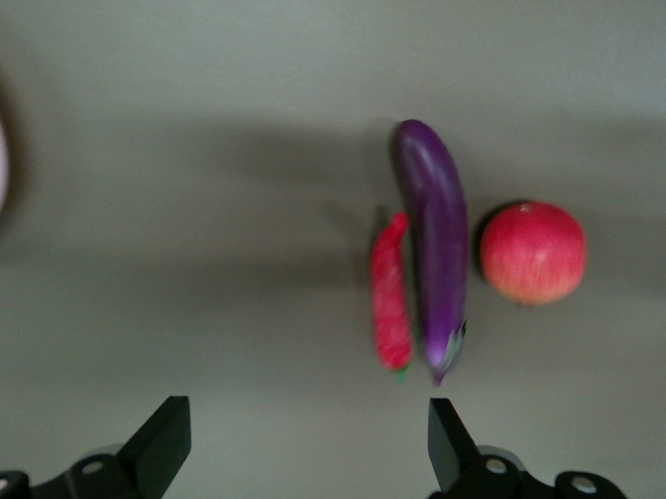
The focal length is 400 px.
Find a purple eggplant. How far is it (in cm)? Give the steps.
Pixel: (431, 184)
Opposite edges: (415, 253), (468, 245)
Size in pixels = sqrt((468 - 415)^2 + (253 - 245)^2) = 54 px
True size ≈ 4.1 cm
Depth = focal length * true size / size in pixels = 400 * 4.1 / 54 = 30.4 cm
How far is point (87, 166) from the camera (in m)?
0.279
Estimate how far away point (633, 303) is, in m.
0.409
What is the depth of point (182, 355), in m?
0.351
